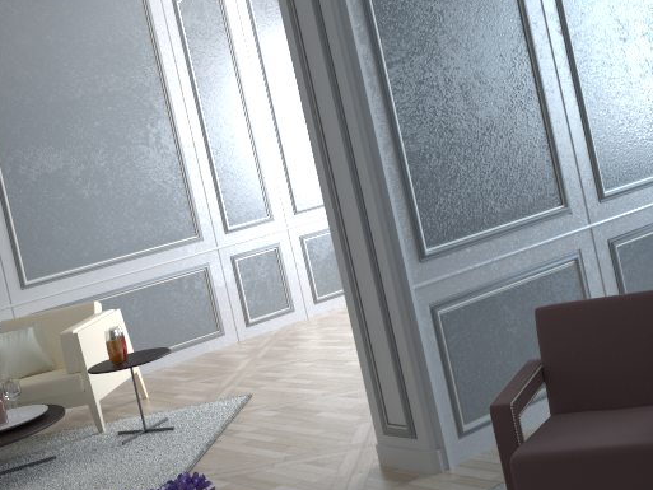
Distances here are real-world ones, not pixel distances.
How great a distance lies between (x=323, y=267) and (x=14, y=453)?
9.71 feet

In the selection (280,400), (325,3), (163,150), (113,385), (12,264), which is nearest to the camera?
(325,3)

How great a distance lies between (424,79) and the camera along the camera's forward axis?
162 inches

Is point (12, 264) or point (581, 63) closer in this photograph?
point (581, 63)

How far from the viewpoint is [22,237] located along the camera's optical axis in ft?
22.9

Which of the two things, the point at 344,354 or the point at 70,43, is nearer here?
the point at 344,354

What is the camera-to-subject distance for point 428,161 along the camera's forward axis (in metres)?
4.12

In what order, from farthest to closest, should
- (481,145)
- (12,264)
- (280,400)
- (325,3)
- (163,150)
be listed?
(163,150) > (12,264) > (280,400) > (481,145) > (325,3)

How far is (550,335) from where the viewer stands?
3.33 metres

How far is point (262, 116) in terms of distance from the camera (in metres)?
8.02

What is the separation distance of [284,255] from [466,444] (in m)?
4.05

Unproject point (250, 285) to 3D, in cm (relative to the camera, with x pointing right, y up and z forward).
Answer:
(-53, -28, 790)

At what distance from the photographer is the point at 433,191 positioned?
13.5 feet

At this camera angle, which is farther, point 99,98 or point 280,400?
point 99,98

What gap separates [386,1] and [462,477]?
1707mm

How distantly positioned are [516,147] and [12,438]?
2611mm

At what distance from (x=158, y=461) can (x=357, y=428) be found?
909mm

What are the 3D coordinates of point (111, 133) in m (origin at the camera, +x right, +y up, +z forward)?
(-1.40, 0.73, 7.35)

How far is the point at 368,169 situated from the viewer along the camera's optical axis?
13.1 ft

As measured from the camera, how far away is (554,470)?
2.87 m

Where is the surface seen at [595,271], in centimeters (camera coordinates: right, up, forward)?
(110, -11, 460)

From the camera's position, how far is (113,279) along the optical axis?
7.32m

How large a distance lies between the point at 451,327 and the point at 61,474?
2.16m
